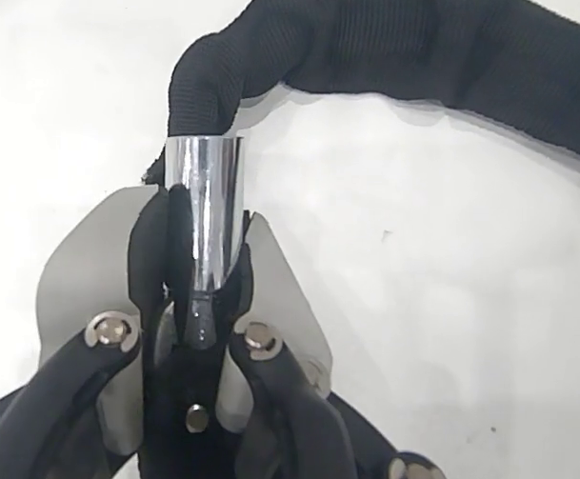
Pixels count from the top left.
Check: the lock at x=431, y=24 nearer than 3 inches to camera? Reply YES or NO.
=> NO
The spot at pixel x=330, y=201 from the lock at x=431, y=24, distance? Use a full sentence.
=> Going straight from the spot at pixel x=330, y=201 to the lock at x=431, y=24 covers 2.2 inches.
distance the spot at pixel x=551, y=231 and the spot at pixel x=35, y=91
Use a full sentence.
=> The distance of the spot at pixel x=551, y=231 from the spot at pixel x=35, y=91 is about 6.6 inches.
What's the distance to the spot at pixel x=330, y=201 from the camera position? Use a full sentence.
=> Relative to the camera, the spot at pixel x=330, y=201 sits at a depth of 5.7 inches.
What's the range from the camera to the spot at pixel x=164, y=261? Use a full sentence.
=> In this image, the depth of the spot at pixel x=164, y=261 is roughly 4.1 inches.
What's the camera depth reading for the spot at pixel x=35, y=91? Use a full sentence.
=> The camera sees the spot at pixel x=35, y=91 at a depth of 5.8 inches.
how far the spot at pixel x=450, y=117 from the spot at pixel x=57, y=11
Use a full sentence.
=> Going straight from the spot at pixel x=450, y=117 to the spot at pixel x=57, y=11 covers 5.7 inches.
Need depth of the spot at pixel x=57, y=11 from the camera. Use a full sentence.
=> In camera coordinates, the spot at pixel x=57, y=11 has a depth of 6.2 inches.
